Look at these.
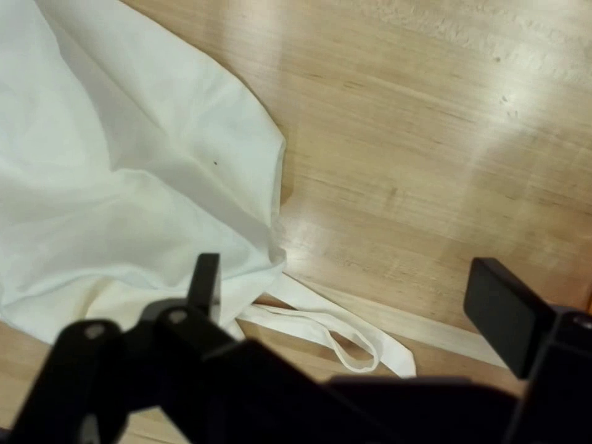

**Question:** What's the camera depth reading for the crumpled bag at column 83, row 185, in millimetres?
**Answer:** ~306 mm

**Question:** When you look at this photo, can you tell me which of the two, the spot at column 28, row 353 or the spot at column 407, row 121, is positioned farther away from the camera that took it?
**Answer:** the spot at column 28, row 353

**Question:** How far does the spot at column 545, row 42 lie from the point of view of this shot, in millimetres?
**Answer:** ~295 mm

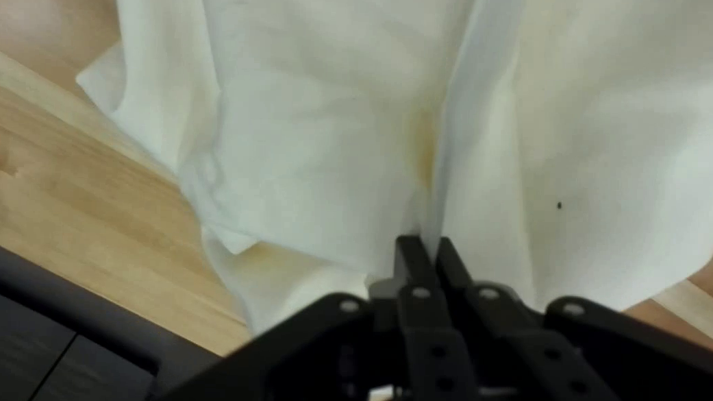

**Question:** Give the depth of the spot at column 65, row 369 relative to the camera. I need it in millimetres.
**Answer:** ~1979 mm

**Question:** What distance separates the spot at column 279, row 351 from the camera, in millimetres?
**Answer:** ~100 mm

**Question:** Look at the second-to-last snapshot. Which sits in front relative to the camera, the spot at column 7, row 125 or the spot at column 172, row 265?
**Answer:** the spot at column 172, row 265

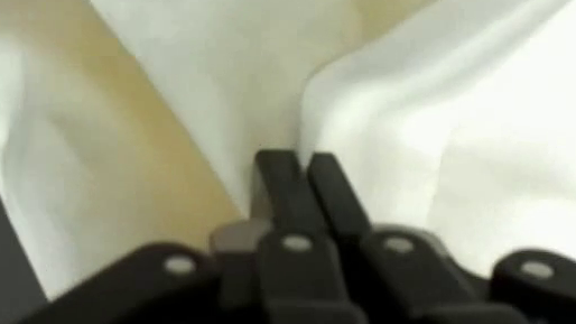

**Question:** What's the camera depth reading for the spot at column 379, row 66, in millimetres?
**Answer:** ~153 mm

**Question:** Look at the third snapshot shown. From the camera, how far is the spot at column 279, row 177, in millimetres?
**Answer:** ~155 mm

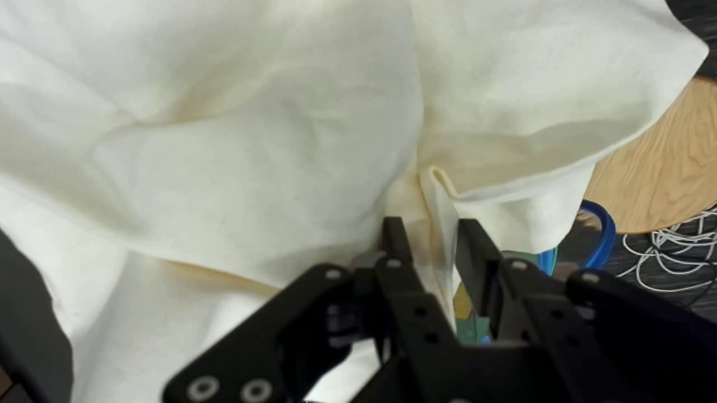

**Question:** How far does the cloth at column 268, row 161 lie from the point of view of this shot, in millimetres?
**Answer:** ~168 mm

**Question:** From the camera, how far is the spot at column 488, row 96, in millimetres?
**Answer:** ~187 mm

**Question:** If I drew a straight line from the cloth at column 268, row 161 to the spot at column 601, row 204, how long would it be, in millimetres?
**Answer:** ~872 mm

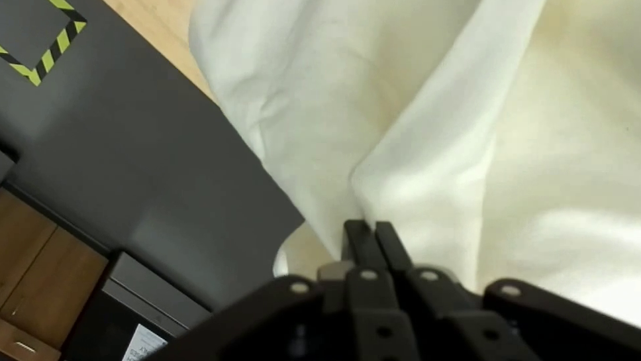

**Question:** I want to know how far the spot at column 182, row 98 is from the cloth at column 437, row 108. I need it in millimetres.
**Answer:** ~1984 mm

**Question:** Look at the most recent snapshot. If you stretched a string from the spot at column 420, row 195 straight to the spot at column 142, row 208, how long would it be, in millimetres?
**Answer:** ~2555 mm

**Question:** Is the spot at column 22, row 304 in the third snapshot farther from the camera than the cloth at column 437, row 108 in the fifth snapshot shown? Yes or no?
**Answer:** yes

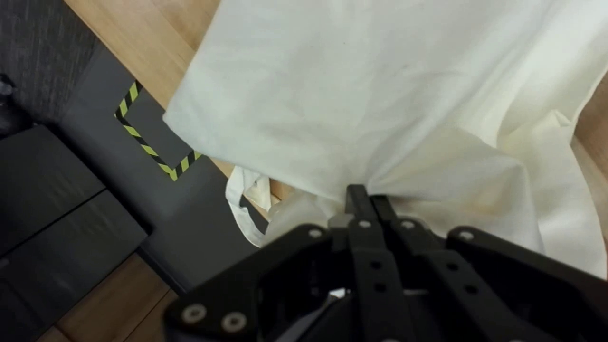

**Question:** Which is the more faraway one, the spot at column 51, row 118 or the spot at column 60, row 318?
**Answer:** the spot at column 51, row 118

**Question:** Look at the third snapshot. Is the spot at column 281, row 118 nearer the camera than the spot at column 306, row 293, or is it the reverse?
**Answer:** the spot at column 306, row 293

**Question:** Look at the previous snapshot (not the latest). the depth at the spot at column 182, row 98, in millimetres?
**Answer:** ~2017 mm

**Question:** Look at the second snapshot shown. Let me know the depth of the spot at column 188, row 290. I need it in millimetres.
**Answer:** ~434 mm

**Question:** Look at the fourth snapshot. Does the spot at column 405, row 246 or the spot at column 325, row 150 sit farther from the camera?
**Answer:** the spot at column 325, row 150

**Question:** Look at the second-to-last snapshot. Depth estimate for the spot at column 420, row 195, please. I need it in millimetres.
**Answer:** ~160 mm

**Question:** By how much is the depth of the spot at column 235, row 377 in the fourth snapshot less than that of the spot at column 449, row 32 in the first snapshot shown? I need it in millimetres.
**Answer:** 213 mm

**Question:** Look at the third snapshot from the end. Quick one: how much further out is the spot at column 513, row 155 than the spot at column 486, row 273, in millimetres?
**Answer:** ~47 mm

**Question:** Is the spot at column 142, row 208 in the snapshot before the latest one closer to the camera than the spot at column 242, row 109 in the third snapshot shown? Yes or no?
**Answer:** no

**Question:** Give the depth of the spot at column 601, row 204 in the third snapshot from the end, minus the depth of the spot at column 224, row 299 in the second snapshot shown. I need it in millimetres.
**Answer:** 416 mm

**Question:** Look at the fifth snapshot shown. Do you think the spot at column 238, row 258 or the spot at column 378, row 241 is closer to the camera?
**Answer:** the spot at column 378, row 241

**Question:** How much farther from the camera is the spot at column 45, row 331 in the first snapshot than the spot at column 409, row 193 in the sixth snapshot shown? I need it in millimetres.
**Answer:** 141 mm

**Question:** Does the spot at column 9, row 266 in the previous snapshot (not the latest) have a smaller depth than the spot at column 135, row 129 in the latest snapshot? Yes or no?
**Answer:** no

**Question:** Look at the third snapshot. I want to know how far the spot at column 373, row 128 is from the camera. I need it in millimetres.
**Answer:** ~158 mm

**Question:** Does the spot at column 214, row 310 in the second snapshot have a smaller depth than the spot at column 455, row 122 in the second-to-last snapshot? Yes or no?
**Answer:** no

